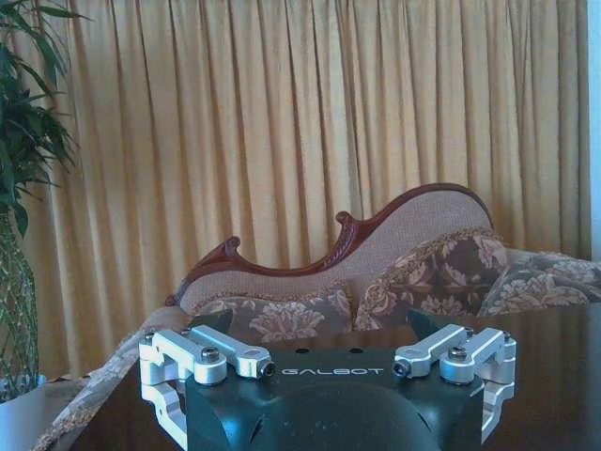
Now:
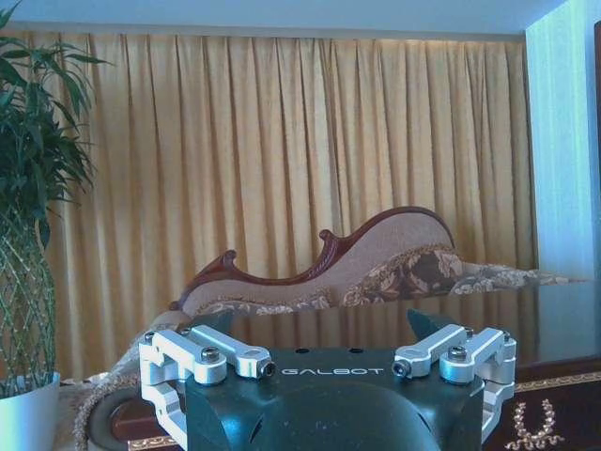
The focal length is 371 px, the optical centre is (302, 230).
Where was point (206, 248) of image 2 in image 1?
[209, 233]
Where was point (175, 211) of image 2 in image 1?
[173, 192]
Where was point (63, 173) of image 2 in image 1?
[41, 150]
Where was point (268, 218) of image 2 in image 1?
[277, 198]
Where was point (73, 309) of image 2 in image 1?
[66, 301]
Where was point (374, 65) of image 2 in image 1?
[398, 18]
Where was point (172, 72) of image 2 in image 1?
[165, 32]
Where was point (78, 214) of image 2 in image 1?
[67, 197]
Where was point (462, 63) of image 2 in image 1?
[503, 13]
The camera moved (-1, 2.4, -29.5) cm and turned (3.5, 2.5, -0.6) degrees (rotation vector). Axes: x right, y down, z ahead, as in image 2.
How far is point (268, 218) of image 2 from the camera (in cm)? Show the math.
Same point in image 1: (277, 198)
Lens distortion: small
Without the rotation = (277, 198) rotated by (-3.5, -2.5, 0.6) degrees = (261, 220)
Shift in x = 261 - 268 = -7 px, too small to triangulate
Estimated depth ~ 262.1 cm
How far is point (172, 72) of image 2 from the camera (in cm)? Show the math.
Same point in image 1: (165, 32)
Lens distortion: small
Without the rotation = (165, 32) rotated by (-3.5, -2.5, 0.6) degrees = (153, 56)
Shift in x = 153 - 172 = -19 px
Pixels from centre = 153 - 302 = -149 px
Depth = (focal length * move right - pixels from centre * move ahead) / shift = (371 * (-1) - (-149) * (-29.5)) / (-19) = (-371 - 4395.5) / (-19) = -4766.5 / (-19) = 250.9 cm
